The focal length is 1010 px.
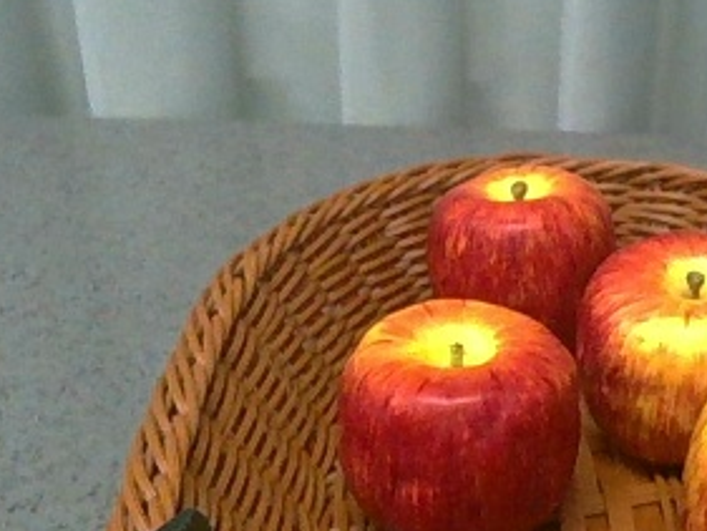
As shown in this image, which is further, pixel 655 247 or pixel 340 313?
pixel 340 313

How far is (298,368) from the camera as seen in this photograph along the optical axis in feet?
1.157

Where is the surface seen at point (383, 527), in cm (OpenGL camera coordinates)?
(0.9, -7.4, -28.3)

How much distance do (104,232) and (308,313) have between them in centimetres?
20.1

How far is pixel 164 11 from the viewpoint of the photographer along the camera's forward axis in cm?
66.9

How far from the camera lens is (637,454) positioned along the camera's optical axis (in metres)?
0.314

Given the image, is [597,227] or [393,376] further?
[597,227]

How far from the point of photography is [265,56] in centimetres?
71.8

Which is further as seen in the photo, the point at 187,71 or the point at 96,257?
the point at 187,71

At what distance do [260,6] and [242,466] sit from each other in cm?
47.1

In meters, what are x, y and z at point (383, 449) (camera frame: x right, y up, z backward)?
(0.008, -0.048, -0.265)

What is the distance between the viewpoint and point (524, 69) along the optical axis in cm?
67.0

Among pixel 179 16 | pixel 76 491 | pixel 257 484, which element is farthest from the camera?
pixel 179 16

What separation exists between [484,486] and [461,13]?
0.460 metres

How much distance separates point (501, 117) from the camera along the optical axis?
0.691 meters

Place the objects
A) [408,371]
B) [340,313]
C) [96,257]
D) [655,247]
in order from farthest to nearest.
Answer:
[96,257] → [340,313] → [655,247] → [408,371]

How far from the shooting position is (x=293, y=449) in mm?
326

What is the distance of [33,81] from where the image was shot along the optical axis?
2.475 ft

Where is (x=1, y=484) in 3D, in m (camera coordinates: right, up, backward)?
(-0.118, -0.075, -0.361)

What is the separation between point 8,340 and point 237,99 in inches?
12.33

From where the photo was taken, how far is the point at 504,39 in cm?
66.7

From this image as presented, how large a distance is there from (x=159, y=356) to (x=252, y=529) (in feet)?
0.523

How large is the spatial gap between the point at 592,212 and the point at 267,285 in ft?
0.380
